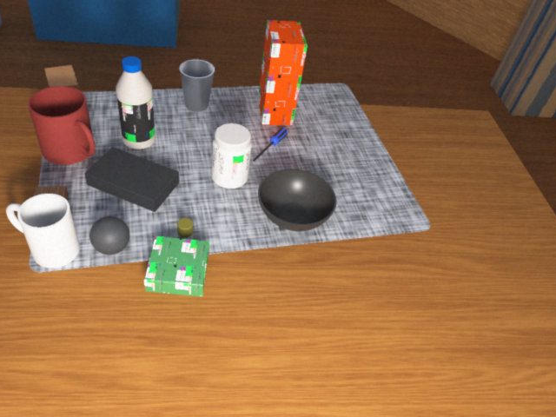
1. Can you see whether the bottle @ (135, 105) or the ball @ (109, 235) is farther from the camera?
The more distant is the bottle.
2. Given pixel (505, 377) and pixel (148, 65), return the one farther from the camera.
Pixel (148, 65) is deeper.
3. distance camera pixel (441, 301)
A rough figure will do.
It's roughly 74 centimetres from the lens.
4. Taking 50 centimetres as the threshold, is pixel (68, 121) beyond it from the camera?
Yes
5. Give the depth of the box @ (177, 266) relative to the camera. A rough figure will do.
Close to 68 centimetres.
6. distance from camera to pixel (44, 91)? A rough figure will do.
About 81 centimetres.
